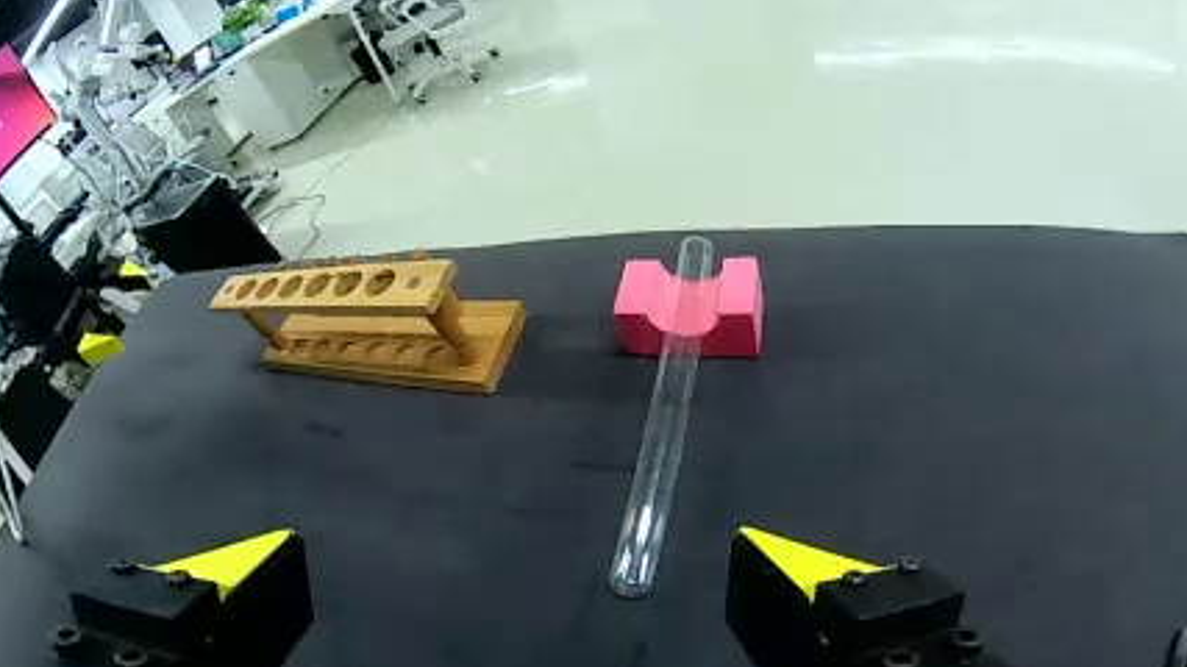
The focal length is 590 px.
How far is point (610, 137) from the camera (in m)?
2.127
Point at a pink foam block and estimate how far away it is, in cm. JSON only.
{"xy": [721, 318], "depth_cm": 29.8}
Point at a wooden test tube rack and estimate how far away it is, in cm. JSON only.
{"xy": [407, 340], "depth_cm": 41.2}
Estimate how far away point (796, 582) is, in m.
0.078
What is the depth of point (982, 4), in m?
1.910
